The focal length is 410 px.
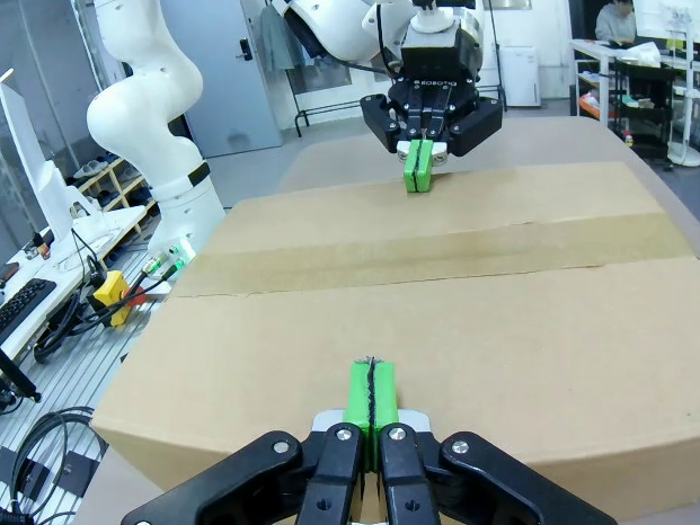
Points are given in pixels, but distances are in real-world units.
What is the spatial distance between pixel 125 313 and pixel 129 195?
290.2cm

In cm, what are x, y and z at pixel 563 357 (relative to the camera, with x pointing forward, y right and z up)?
(15.2, 9.0, -4.0)

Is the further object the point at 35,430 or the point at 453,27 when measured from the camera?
the point at 35,430

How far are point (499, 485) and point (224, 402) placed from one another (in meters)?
0.12

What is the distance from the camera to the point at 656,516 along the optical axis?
15.3 centimetres

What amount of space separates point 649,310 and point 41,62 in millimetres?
3412

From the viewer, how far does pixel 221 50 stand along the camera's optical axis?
323.8 centimetres

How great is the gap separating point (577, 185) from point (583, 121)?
1.706ft

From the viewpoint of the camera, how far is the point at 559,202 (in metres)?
0.25

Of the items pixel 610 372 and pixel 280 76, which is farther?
pixel 280 76

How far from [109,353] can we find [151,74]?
1.588 feet

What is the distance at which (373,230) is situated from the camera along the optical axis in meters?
0.27

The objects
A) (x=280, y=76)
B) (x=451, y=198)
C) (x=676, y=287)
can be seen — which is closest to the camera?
(x=676, y=287)

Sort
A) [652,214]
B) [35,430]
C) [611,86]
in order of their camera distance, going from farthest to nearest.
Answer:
[611,86]
[35,430]
[652,214]

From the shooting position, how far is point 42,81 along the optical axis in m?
2.14

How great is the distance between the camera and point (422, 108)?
317 mm

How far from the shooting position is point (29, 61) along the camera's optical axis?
1974mm

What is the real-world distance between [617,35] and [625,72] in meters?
0.98

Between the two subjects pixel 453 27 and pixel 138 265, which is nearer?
pixel 453 27

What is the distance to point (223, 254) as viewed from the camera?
28.8cm

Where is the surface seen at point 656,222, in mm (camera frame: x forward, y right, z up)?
(205, 194, 27)

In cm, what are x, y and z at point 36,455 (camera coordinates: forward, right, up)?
(44.1, -48.5, -29.5)

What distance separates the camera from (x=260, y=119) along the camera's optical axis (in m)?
3.71
